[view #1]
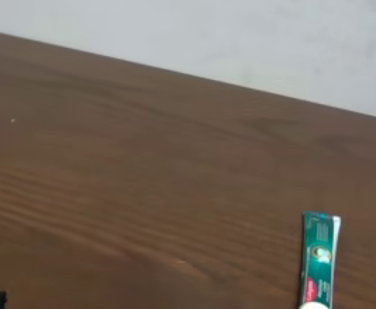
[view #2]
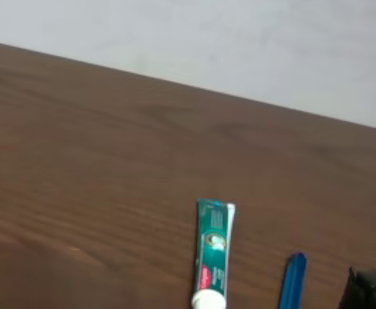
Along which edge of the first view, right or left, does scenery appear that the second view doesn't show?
Left.
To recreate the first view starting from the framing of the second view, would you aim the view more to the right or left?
Left.
